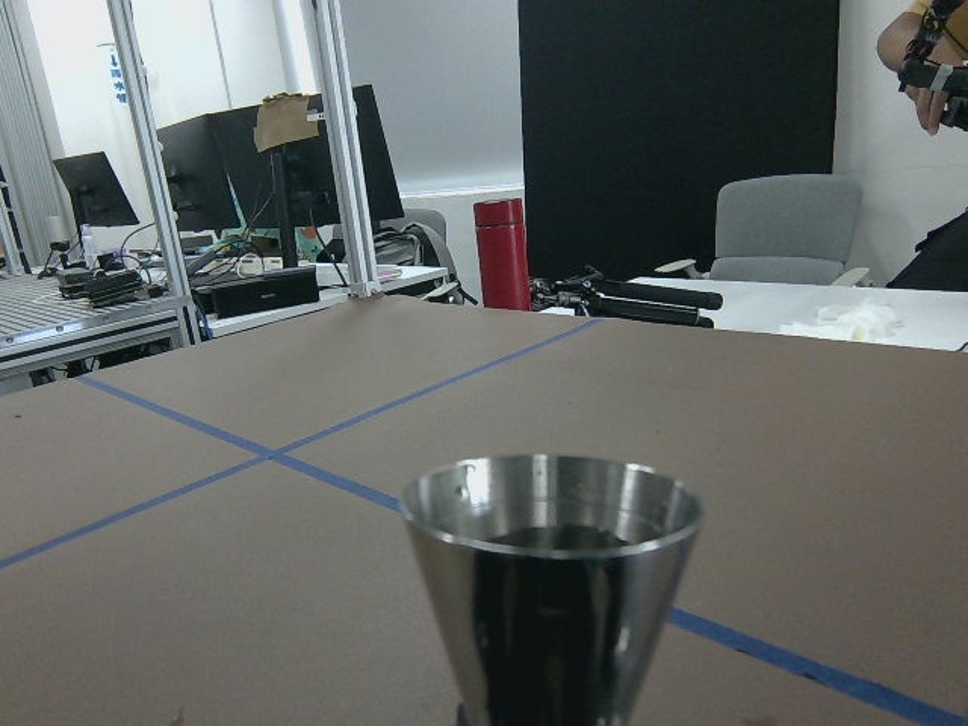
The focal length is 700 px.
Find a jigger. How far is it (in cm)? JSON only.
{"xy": [552, 555], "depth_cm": 16.5}
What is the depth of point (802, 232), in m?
2.112
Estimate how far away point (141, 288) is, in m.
1.416
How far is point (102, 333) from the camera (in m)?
1.315
